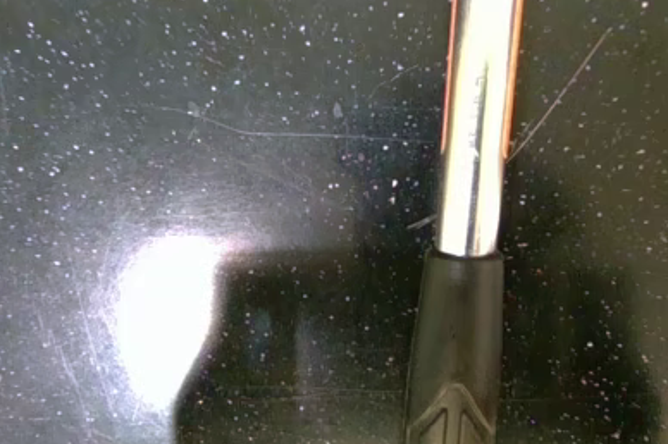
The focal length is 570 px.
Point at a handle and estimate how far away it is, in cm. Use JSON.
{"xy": [457, 339], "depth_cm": 9.0}
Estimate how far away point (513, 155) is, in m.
0.095
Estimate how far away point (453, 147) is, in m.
0.087
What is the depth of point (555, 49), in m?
0.091
